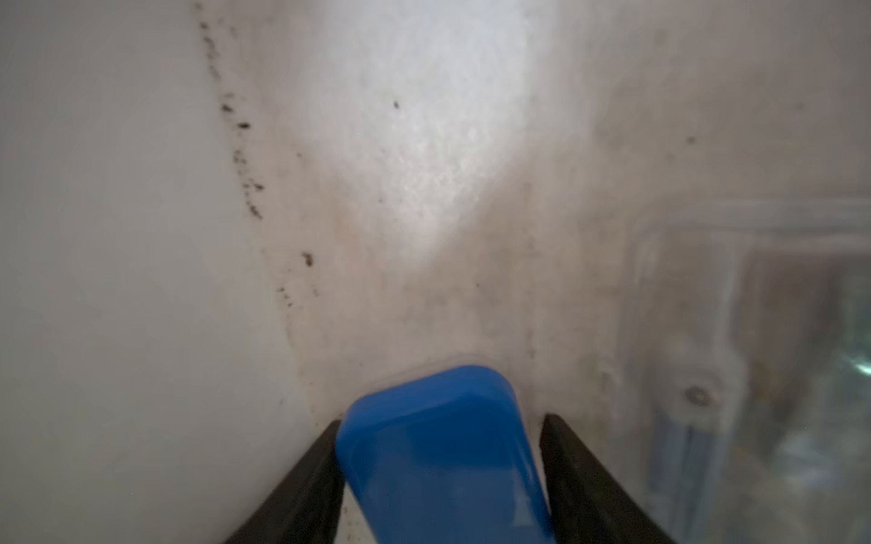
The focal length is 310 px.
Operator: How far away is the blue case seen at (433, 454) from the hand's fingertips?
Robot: 1 cm
